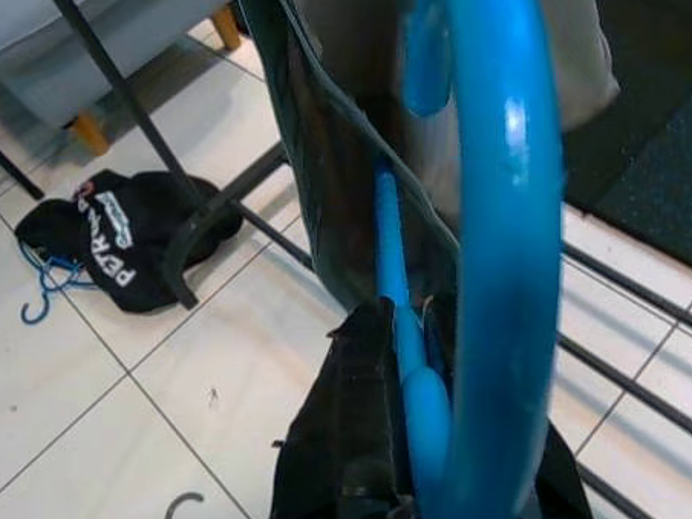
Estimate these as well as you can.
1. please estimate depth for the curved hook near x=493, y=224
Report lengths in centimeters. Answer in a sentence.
The curved hook near x=493, y=224 has a depth from the camera of 4.8 cm.
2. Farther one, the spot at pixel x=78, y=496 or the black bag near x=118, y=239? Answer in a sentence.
Of the spot at pixel x=78, y=496 and the black bag near x=118, y=239, the one with the larger depth is the black bag near x=118, y=239.
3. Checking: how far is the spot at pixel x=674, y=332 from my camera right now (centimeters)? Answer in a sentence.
The spot at pixel x=674, y=332 appears at a camera distance of 77.1 cm.
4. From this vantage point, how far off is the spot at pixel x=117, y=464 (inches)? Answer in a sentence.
The range from the camera to the spot at pixel x=117, y=464 is 34.1 in.
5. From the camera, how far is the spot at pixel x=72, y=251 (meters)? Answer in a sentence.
In camera coordinates, the spot at pixel x=72, y=251 has a depth of 1.057 m.
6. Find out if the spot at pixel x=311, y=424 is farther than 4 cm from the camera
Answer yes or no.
yes
